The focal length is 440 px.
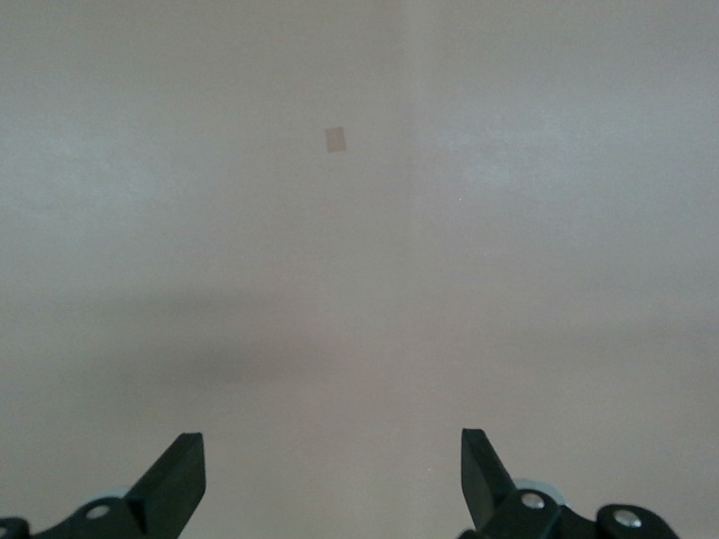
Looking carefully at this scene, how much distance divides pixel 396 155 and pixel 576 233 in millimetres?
261

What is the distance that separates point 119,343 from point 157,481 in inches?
21.23

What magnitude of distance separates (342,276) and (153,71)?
34.5cm

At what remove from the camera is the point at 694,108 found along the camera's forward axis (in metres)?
0.552

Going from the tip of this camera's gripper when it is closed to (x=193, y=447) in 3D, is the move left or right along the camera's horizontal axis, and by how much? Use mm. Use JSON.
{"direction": "left", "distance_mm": 45}

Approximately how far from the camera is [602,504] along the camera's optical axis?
0.636 meters

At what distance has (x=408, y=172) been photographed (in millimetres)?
557

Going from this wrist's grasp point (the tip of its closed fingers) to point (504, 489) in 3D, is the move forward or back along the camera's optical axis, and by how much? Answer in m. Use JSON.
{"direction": "back", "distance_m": 0.050}

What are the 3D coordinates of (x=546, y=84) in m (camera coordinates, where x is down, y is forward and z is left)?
(-0.239, 0.543, -0.231)

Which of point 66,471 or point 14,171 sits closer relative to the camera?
point 14,171

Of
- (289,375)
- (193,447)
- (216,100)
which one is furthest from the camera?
(289,375)

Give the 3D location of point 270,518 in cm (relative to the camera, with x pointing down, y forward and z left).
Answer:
(35.5, 62.9, 13.5)

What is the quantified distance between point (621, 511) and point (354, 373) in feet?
1.684

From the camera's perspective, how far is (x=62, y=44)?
524 millimetres

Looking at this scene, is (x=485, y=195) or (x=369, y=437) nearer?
(x=485, y=195)

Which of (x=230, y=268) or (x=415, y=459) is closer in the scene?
(x=230, y=268)

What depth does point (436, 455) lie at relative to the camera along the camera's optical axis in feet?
2.031

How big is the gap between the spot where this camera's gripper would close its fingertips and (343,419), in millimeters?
465

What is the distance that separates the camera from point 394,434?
0.613m

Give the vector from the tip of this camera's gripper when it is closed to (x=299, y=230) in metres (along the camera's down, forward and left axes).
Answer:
(-0.119, 0.402, 0.072)

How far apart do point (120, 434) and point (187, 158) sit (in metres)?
0.390

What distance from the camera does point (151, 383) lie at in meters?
0.593

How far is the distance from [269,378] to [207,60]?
417 millimetres

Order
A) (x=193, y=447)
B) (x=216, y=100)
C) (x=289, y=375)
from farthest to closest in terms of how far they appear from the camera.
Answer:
(x=289, y=375) > (x=216, y=100) > (x=193, y=447)

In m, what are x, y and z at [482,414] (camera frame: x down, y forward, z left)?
(0.198, 0.611, -0.168)

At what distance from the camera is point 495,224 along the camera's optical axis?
57.0 cm

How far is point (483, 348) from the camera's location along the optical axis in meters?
0.596
